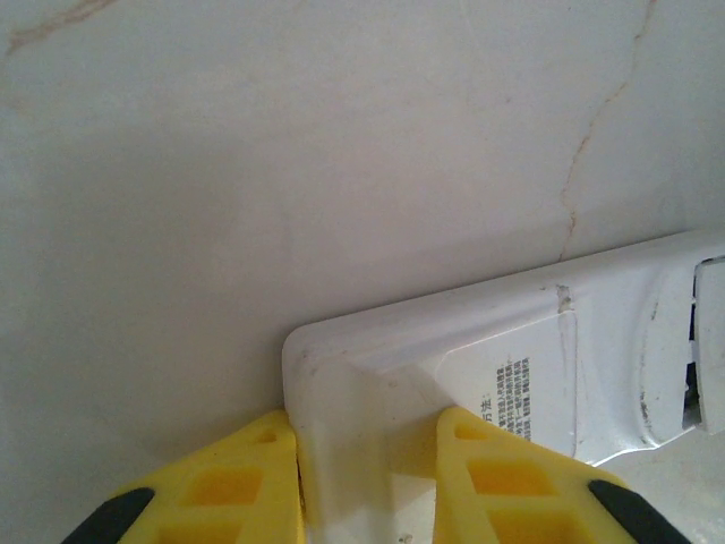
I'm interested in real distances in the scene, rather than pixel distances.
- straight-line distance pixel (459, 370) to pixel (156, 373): 2.2 inches
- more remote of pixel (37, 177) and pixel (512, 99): Pixel (512, 99)
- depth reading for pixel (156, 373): 3.1 inches
